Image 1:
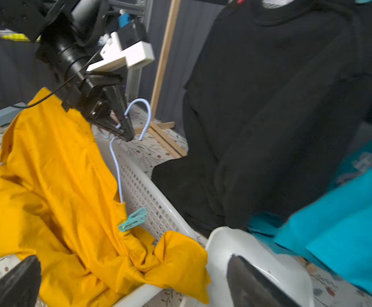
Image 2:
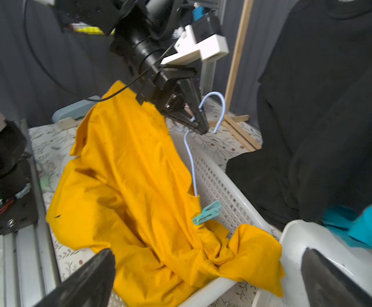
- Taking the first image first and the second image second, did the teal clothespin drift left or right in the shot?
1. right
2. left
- 1.
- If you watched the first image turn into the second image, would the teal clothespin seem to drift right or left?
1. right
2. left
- 1.
